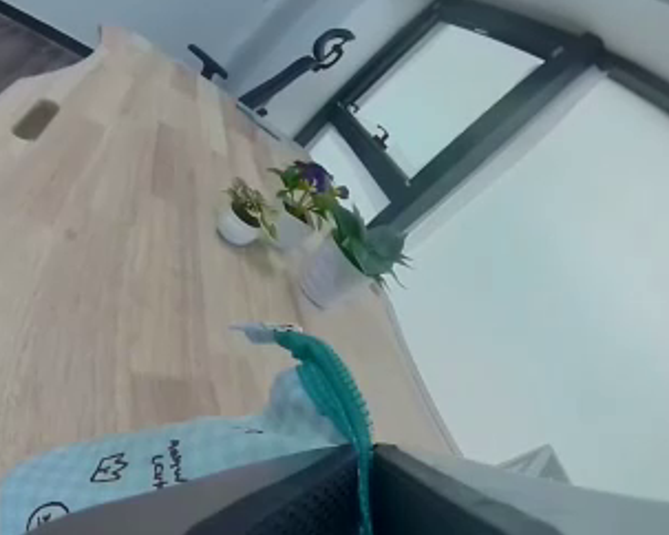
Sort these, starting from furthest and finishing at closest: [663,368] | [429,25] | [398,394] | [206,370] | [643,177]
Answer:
[429,25], [643,177], [663,368], [398,394], [206,370]

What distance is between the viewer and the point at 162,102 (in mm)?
613

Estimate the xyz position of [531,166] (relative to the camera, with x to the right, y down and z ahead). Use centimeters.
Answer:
(64.8, -34.4, 99.0)

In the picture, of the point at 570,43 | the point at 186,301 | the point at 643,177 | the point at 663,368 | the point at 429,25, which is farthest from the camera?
the point at 429,25

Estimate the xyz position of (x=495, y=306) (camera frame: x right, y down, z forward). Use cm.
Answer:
(49.0, 11.5, 94.4)

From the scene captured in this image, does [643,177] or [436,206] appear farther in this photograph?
[436,206]

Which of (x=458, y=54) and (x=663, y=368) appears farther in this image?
(x=458, y=54)

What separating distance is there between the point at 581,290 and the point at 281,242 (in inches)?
32.02

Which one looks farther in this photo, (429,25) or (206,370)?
(429,25)

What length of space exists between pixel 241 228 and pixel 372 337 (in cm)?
29.8

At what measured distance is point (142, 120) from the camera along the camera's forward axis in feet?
1.683

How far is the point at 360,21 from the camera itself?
4.737ft

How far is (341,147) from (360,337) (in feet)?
4.232

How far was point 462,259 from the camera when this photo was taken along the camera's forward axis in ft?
3.492

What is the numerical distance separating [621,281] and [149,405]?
3.405ft

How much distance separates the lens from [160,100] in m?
0.616

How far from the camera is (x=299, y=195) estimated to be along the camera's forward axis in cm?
51.7

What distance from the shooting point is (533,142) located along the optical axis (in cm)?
99.9

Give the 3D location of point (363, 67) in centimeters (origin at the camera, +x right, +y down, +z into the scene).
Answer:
(13.9, -105.6, 162.5)

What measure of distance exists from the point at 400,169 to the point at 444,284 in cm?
51.7

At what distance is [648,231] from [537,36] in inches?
33.78

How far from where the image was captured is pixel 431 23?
1476 mm

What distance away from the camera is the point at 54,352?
0.663ft
